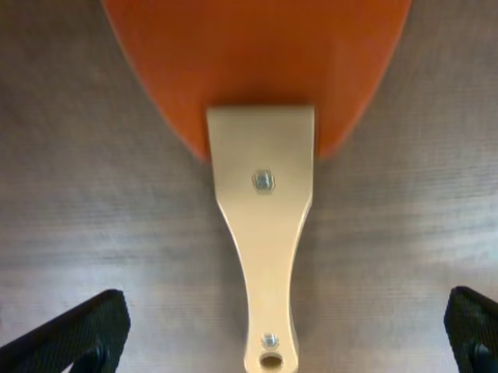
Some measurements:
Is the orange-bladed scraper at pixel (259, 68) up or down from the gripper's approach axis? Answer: Up.
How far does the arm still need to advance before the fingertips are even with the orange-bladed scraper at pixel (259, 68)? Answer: 0.04 m.
